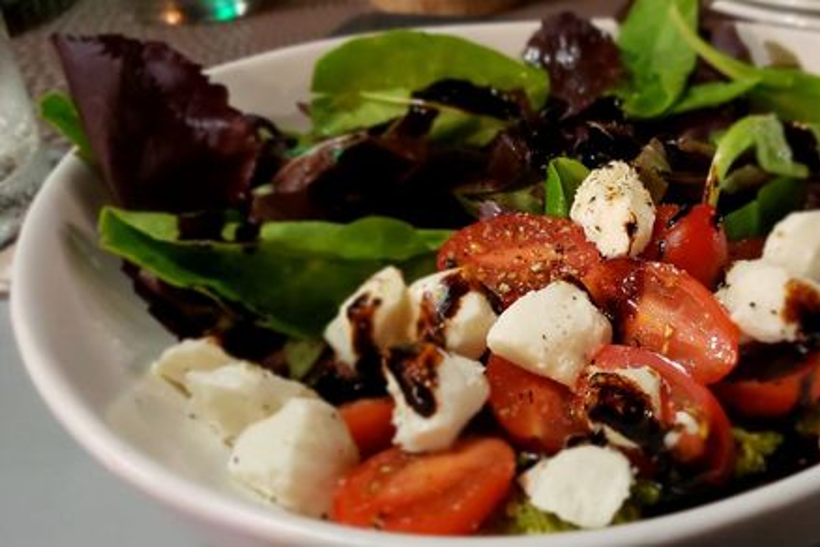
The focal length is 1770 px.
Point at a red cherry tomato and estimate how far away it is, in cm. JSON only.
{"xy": [427, 489], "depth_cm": 35.4}
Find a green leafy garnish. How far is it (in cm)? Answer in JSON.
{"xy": [272, 261], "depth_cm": 42.5}
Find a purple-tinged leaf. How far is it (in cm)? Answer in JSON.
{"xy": [575, 60], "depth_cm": 50.2}
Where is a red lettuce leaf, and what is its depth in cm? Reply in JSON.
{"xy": [158, 124], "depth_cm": 45.0}
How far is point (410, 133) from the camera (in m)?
0.466
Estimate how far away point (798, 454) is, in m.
0.380
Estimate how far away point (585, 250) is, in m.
0.396
